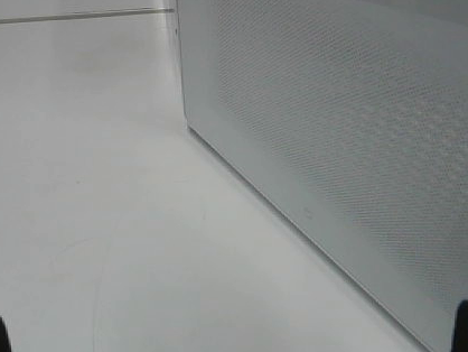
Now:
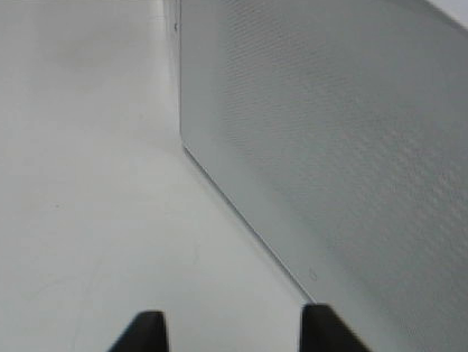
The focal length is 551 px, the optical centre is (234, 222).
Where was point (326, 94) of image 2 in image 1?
[300, 30]
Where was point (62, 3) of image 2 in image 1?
[75, 23]
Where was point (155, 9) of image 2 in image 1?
[158, 22]
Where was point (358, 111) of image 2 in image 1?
[327, 36]
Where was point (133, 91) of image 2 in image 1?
[142, 88]
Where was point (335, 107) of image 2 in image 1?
[308, 39]
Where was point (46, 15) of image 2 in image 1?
[62, 33]
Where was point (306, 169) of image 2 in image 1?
[292, 109]
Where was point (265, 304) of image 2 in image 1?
[270, 251]
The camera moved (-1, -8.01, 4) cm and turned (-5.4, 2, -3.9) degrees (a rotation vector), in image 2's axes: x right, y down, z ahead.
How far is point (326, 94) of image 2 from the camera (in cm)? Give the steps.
In image 1: (300, 30)
Lens distortion: small
With the camera's turn undone = (300, 30) rotated by (5.4, -2, 3.9) degrees = (298, -25)
Disparity in y = -25 - 94 = -119 px
Pixels from centre = -25 - 222 = -247 px
Depth = (focal length × move down - pixels from centre × move ahead) / disparity = (551 × (-8.01) - (-247) × 4) / (-119) = (-4413.51 - (-988)) / (-119) = -3425.51 / (-119) = 28.8 cm
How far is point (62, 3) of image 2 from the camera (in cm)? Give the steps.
In image 1: (75, 23)
Lens distortion: small
With the camera's turn undone = (75, 23) rotated by (5.4, -2, 3.9) degrees = (63, -52)
Disparity in y = -52 - 3 = -55 px
Pixels from centre = -52 - 222 = -274 px
Depth = (focal length × move down - pixels from centre × move ahead) / disparity = (551 × (-8.01) - (-274) × 4) / (-55) = (-4413.51 - (-1096)) / (-55) = -3317.51 / (-55) = 60.3 cm
